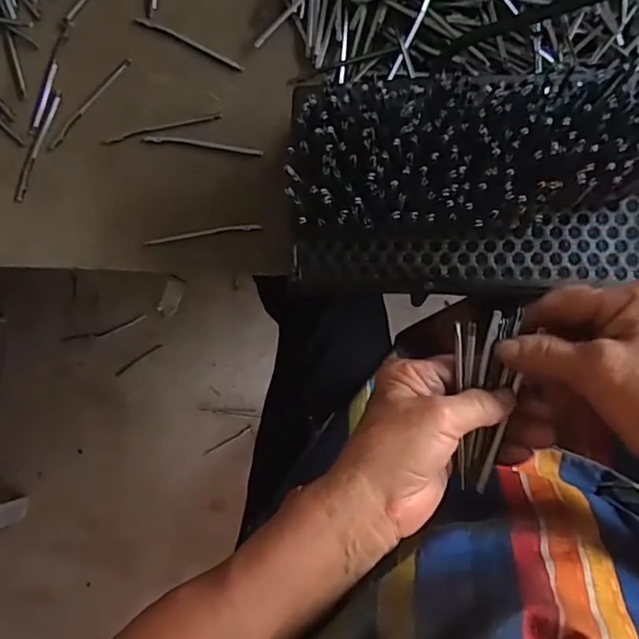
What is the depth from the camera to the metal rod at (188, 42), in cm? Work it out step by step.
Edges: (136, 18), (243, 69)
Real size across the line of sight ≈ 10.4 cm
Size in the image = √((243 - 136)² + (69 - 18)²) = 119 px
Focal length ≈ 530 px
Distance = focal length · real size / size in the image = 530 · 10.4 / 119 = 46.3 cm
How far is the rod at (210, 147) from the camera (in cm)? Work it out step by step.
Edges: (143, 137), (263, 152)
Real size across the line of sight ≈ 10.6 cm
Size in the image = √((263 - 143)² + (152 - 137)²) = 121 px
Distance = focal length · real size / size in the image = 530 · 10.6 / 121 = 46.4 cm
